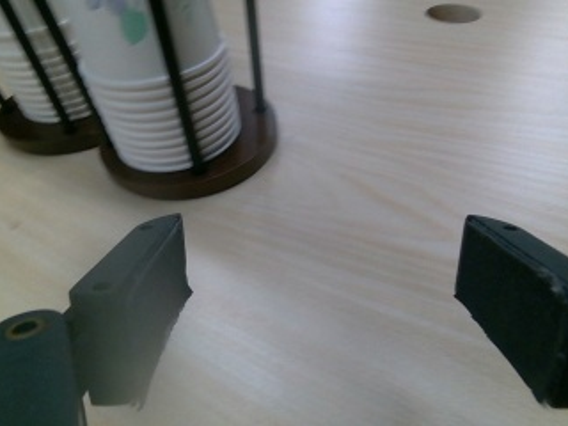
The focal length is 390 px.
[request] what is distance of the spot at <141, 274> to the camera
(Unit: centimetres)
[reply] Maybe 6.8 centimetres.
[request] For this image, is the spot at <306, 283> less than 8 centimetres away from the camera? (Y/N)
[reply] N
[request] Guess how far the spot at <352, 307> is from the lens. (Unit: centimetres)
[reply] About 15.8 centimetres.
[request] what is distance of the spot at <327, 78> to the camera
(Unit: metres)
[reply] The depth is 0.286 metres.
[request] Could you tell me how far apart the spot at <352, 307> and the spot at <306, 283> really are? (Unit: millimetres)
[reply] Straight line: 22 millimetres.
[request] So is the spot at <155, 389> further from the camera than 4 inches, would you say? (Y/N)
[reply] Y
